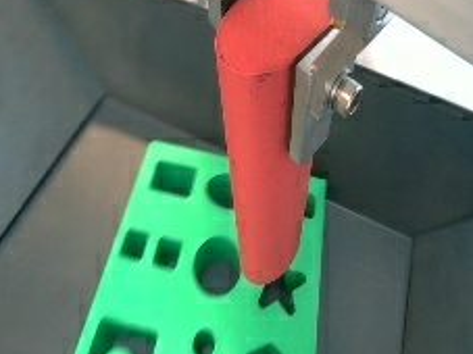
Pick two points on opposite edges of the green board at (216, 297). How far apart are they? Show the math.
Actual span ≈ 22.7 cm
Edge pixels: (104, 271), (315, 321)
Span in the image = √((315 − 104)² + (321 − 271)²) = 217 px
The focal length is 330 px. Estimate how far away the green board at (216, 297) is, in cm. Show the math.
Distance from the camera = focal length × actual span ÷ span in the image = 330 × 22.7 ÷ 217 = 34.5 cm
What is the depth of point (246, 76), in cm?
11.4
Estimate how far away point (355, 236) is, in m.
0.432
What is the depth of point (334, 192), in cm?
44.5
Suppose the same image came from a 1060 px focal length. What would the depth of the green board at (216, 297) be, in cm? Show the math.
Distance from the camera = focal length × actual span ÷ span in the image = 1060 × 22.7 ÷ 217 = 110.9 cm
